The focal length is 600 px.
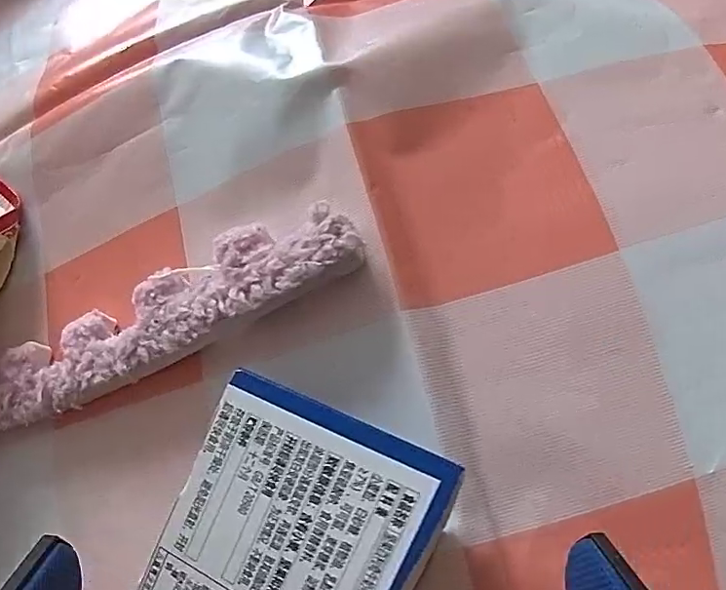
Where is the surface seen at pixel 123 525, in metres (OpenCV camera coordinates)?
(-0.066, 0.062, 0.147)

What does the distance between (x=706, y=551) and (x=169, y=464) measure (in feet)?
0.445

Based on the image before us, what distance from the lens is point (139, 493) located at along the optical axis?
0.149 metres

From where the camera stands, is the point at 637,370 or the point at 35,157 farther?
the point at 35,157

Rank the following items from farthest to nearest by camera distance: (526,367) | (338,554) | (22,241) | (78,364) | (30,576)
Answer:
(22,241), (78,364), (526,367), (338,554), (30,576)

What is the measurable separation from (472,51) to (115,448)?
15.4cm

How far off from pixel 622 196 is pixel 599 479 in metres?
0.070

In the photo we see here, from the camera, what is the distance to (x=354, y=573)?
0.361 feet

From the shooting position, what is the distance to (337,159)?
0.160 metres

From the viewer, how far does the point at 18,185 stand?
0.197 metres

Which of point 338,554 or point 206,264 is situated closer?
point 338,554

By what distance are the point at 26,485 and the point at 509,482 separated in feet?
0.470

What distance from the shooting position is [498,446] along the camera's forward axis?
0.129 meters

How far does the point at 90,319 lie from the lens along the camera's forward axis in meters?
0.162

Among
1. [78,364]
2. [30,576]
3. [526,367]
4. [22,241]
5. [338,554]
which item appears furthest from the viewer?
[22,241]

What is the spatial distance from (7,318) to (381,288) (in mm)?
133

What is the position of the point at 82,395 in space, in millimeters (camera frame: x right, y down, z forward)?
(-79, 27, 156)

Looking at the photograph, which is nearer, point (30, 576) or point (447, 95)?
point (30, 576)

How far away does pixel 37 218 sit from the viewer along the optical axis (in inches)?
7.57

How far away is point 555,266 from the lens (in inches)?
5.50

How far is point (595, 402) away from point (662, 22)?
0.406ft

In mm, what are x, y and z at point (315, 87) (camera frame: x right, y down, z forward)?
(-13, -60, 166)

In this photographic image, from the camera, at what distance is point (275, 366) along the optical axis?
150 millimetres
